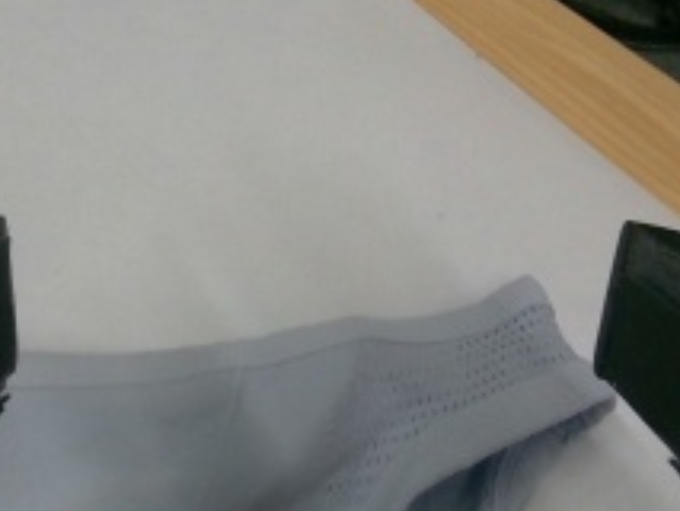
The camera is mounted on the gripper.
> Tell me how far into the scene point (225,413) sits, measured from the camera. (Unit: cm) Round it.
18 cm, roughly.
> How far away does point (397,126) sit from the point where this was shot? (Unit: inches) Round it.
The depth is 12 in.
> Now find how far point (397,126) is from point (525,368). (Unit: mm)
It comes to 140 mm.
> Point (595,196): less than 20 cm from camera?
No
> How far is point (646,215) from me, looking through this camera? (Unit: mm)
Estimated at 296 mm.
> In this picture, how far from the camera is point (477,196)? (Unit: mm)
Around 293 mm.
